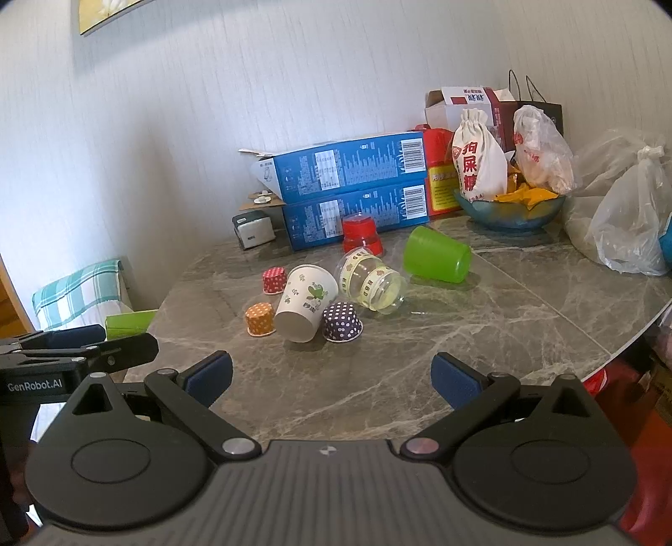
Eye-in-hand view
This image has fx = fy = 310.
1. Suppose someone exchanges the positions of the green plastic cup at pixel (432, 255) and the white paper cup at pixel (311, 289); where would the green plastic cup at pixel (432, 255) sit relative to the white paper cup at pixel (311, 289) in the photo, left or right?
Left.
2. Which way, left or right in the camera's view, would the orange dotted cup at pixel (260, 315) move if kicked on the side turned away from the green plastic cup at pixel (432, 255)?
Right.
